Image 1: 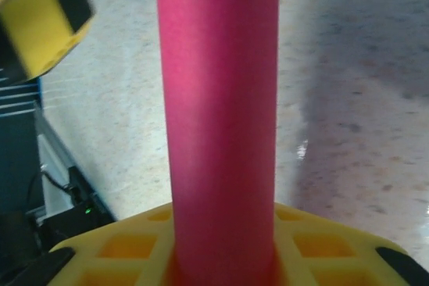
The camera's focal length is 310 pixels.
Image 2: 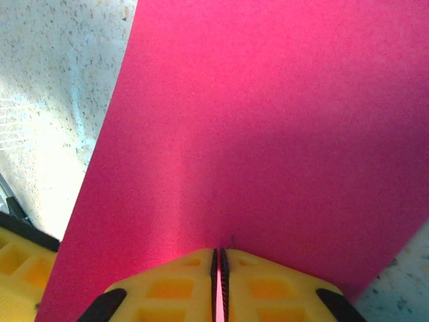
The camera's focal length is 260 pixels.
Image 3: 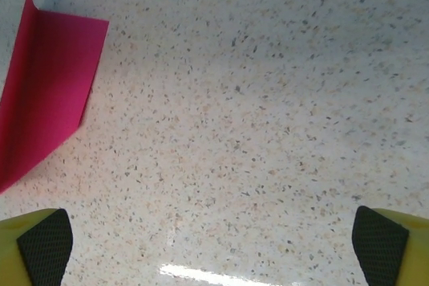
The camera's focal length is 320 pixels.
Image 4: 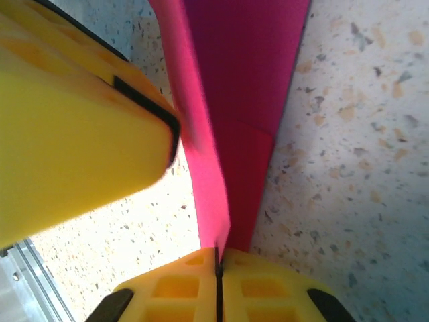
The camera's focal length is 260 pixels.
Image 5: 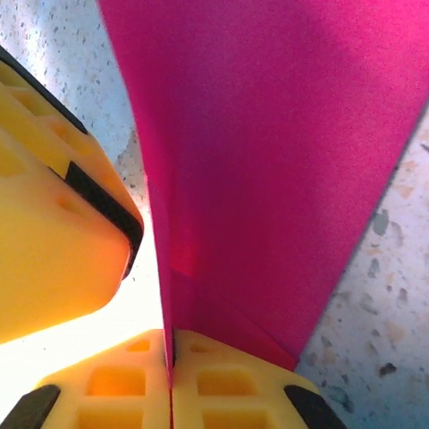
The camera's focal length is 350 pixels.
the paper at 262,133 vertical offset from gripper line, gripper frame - 0.053 m up
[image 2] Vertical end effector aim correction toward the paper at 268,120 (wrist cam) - up
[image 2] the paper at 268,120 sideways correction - 0.013 m to the right
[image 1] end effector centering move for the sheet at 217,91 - 0.001 m to the left and 0.052 m up
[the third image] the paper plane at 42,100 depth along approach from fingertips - 0.196 m
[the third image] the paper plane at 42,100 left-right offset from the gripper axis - 0.157 m to the left
